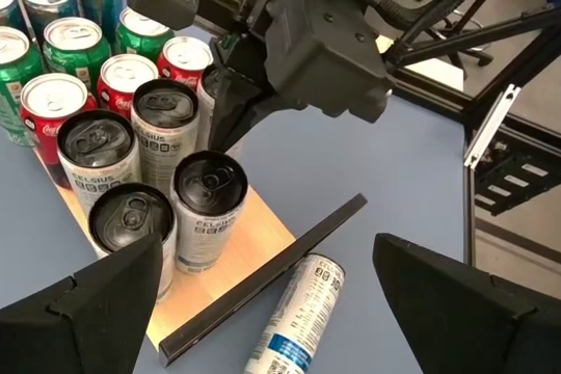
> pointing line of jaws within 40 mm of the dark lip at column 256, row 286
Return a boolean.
False
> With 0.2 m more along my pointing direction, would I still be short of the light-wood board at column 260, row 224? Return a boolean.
True
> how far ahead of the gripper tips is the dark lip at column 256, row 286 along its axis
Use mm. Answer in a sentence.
The forward distance from the fingertips along the gripper's axis to the dark lip at column 256, row 286 is 100 mm.
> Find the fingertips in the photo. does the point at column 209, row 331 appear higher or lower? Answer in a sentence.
In the photo, the point at column 209, row 331 appears lower than the fingertips.
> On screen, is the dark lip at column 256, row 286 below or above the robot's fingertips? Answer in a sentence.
The dark lip at column 256, row 286 appears below the robot's fingertips in the picture.
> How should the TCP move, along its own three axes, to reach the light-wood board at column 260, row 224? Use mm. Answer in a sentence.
The fingertips will meet the light-wood board at column 260, row 224 after a gripper-frame move of 16 mm to the right, 128 mm down and 282 mm forward.
